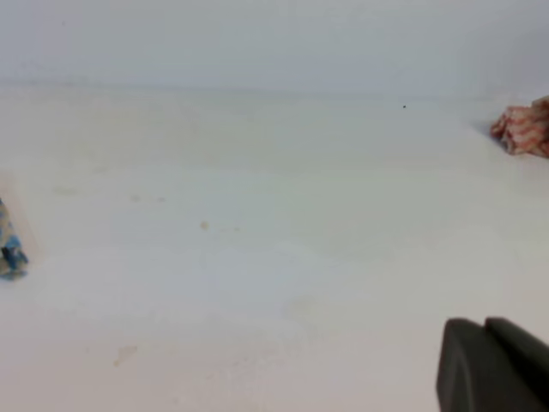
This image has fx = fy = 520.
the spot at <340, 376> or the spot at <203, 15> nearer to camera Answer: The spot at <340, 376>, I think.
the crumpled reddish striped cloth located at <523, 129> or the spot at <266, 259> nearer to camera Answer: The spot at <266, 259>, I think.
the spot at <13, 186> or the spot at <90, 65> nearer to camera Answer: The spot at <13, 186>, I think.
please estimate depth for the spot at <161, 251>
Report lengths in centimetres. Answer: Somewhere near 36.0 cm.
